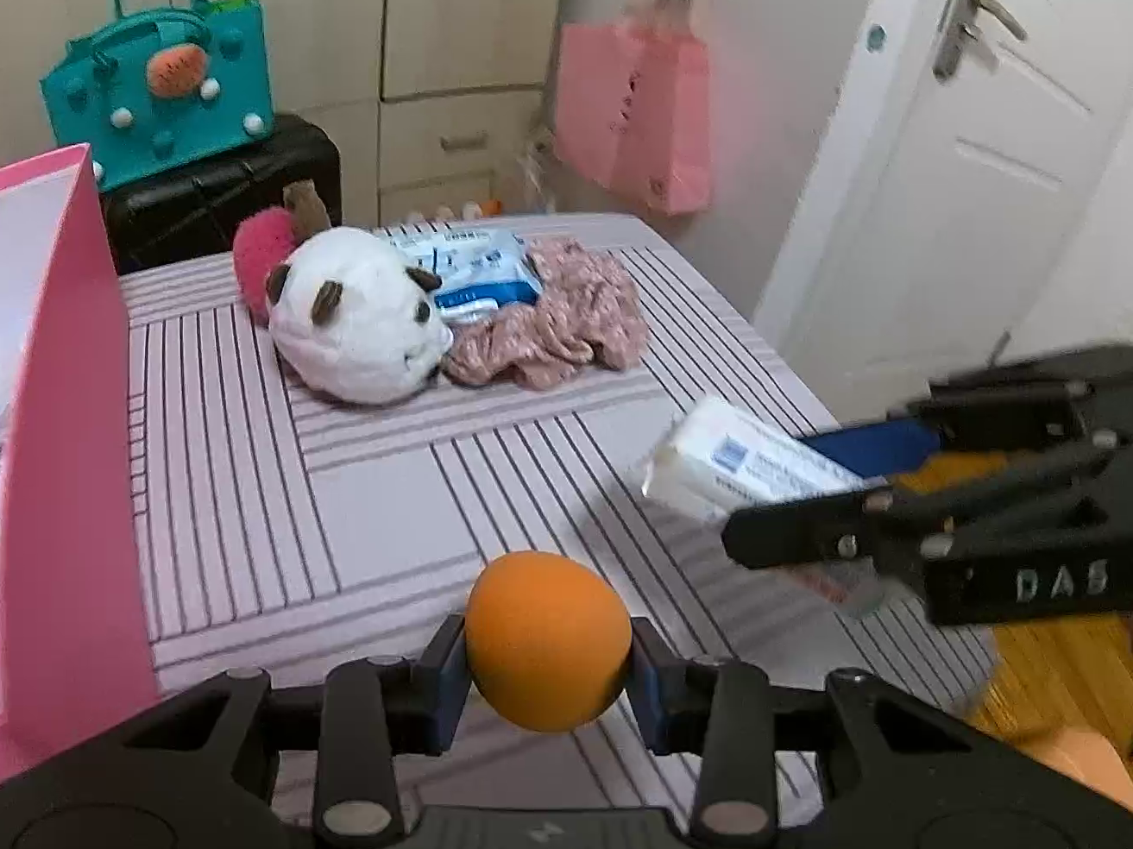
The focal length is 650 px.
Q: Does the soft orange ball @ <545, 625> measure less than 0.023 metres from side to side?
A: no
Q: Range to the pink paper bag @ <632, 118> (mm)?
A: 855
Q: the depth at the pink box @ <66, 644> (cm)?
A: 11.8
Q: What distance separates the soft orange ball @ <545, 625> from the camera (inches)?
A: 5.4
